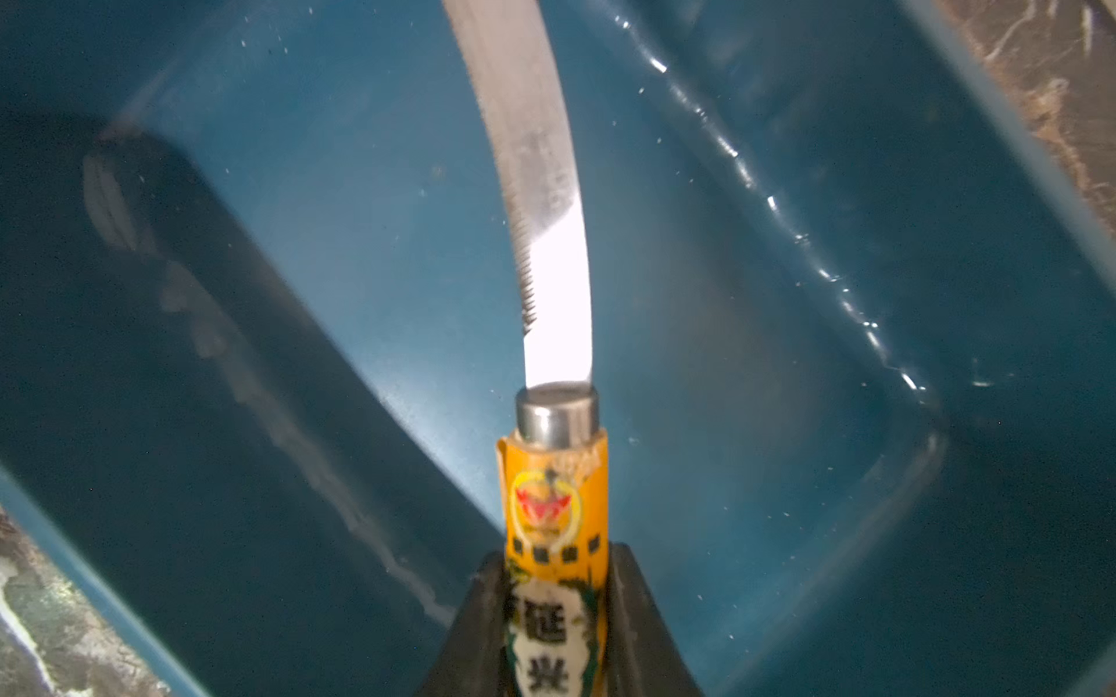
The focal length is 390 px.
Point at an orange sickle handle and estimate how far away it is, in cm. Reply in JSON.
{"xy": [552, 482], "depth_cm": 6.9}
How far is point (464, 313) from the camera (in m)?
0.162
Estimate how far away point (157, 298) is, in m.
0.153
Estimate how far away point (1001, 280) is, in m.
0.119
